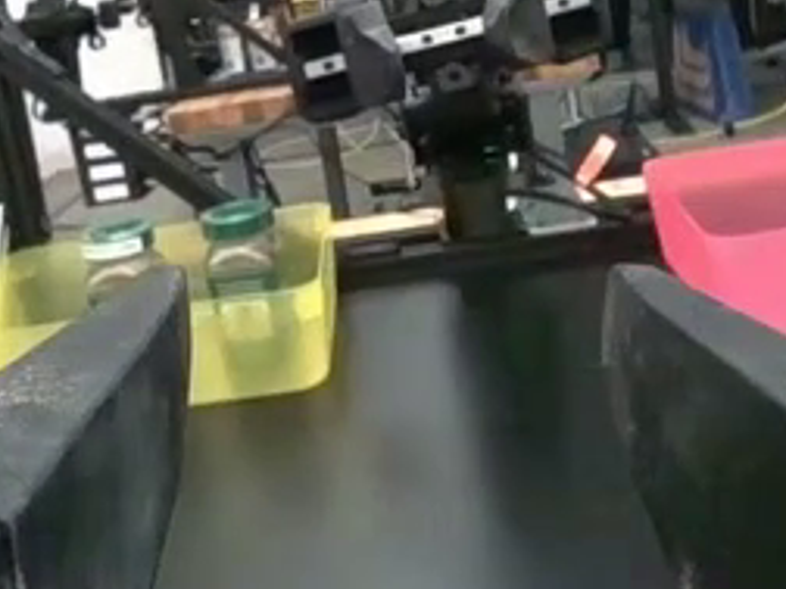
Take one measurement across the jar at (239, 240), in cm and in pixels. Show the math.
Real span ≈ 5.7 cm
Endpoints: (235, 201), (245, 293)
Apparent span = √((245 − 235)² + (293 − 201)²) = 93 px
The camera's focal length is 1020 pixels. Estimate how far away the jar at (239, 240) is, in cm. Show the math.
Depth = focal length × real span / apparent span = 1020 × 5.7 / 93 = 62.5 cm
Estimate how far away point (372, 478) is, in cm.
50.0
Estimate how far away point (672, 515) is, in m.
0.09
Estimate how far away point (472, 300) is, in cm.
70.9
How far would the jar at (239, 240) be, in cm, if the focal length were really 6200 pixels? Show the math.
Depth = focal length × real span / apparent span = 6200 × 5.7 / 93 = 380.0 cm
